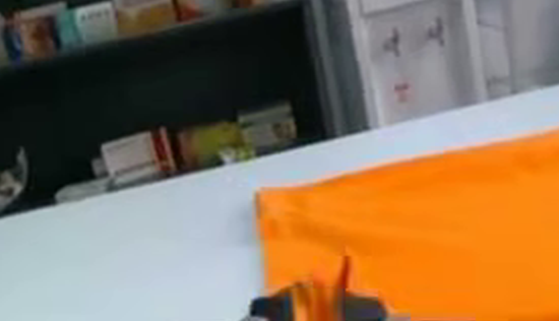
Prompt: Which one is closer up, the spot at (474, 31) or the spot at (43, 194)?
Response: spot at (474, 31)

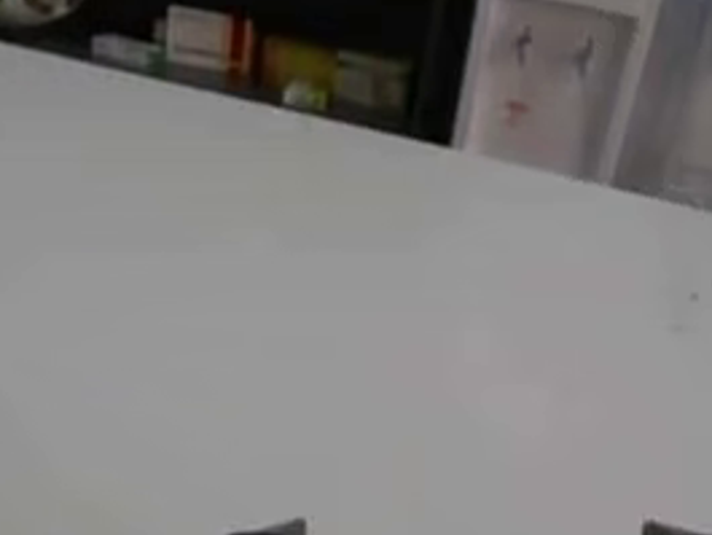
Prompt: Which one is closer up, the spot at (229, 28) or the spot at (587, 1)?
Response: spot at (587, 1)

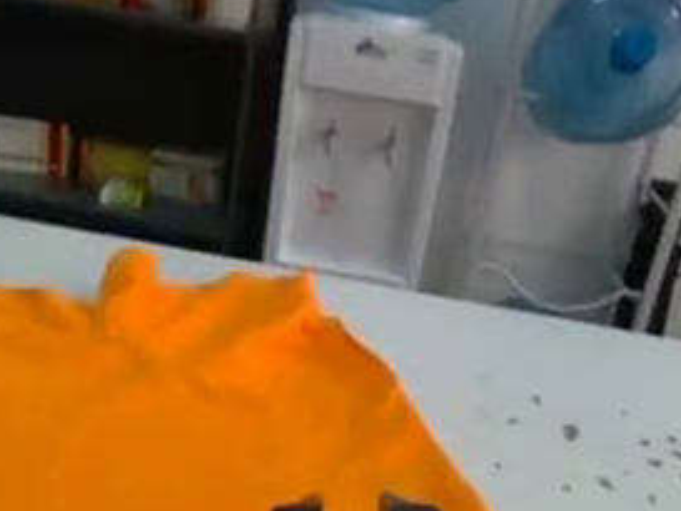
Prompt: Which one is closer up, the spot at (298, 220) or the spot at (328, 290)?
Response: spot at (328, 290)

